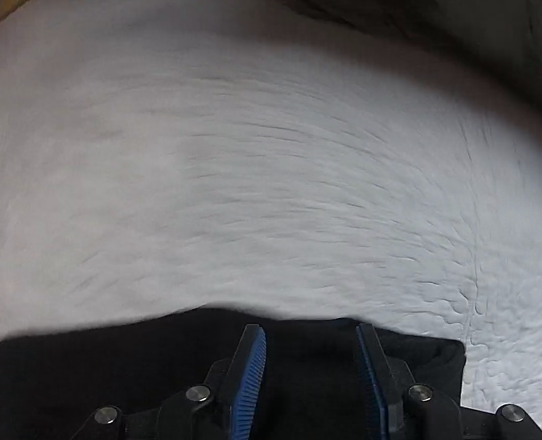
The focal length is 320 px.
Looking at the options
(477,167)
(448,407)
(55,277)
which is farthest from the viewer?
(477,167)

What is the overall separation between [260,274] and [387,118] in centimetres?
20.0

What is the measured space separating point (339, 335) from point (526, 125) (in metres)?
0.41

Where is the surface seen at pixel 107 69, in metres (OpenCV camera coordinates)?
(-0.171, -0.156, 0.266)

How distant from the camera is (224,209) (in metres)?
0.24

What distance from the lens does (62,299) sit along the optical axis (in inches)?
7.78

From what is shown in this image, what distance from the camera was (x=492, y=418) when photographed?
59 mm

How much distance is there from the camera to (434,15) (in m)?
0.26

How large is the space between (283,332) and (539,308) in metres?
0.32

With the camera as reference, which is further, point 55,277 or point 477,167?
point 477,167

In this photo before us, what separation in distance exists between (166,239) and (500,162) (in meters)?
0.37

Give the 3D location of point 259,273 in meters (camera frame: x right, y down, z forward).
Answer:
(-0.009, 0.039, 0.231)

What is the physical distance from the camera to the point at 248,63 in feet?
0.95

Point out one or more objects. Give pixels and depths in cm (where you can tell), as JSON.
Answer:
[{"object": "folded black pants", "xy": [117, 401]}, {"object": "white quilted mattress", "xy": [272, 170], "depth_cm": 25.6}]

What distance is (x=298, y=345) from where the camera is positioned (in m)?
0.21

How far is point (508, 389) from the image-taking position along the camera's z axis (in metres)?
0.21

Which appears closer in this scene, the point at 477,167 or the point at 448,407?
the point at 448,407

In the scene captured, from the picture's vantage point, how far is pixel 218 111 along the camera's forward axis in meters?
0.27
